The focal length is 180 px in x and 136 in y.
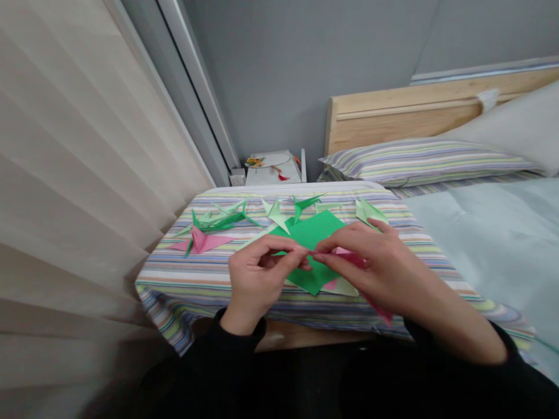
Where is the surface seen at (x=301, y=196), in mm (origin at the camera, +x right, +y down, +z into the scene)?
(54, -43, 460)

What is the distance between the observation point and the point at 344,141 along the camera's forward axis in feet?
3.353

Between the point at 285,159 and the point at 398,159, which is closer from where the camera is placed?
the point at 398,159

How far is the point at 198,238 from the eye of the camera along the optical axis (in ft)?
1.078

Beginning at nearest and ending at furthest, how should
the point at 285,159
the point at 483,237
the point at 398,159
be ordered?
1. the point at 483,237
2. the point at 398,159
3. the point at 285,159

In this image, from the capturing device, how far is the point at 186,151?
1.867 ft

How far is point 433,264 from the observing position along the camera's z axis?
0.876 ft

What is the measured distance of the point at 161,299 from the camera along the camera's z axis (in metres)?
0.325

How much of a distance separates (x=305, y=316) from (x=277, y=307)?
2.41 inches

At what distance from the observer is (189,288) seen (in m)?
0.283

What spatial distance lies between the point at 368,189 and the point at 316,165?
0.884 m

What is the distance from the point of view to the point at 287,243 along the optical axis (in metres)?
0.203

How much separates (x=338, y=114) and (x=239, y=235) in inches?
38.03

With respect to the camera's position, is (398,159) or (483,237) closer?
(483,237)

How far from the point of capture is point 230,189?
522 millimetres

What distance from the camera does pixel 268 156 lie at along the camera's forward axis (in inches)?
41.08

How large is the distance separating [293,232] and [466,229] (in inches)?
15.51

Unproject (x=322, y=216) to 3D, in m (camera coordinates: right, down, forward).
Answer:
(0.086, 0.018, 0.373)

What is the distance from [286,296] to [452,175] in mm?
874

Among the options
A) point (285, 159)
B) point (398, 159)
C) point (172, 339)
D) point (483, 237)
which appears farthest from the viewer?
point (285, 159)

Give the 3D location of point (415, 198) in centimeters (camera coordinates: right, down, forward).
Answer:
(44.4, -4.6, 62.2)

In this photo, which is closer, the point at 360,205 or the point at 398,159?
the point at 360,205

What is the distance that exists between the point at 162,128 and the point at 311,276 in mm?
553
